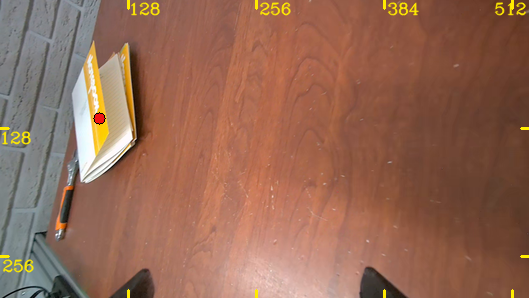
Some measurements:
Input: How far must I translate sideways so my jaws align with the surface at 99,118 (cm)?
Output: 27.9 to the left
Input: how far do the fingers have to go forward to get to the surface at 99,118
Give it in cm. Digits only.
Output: 29.2
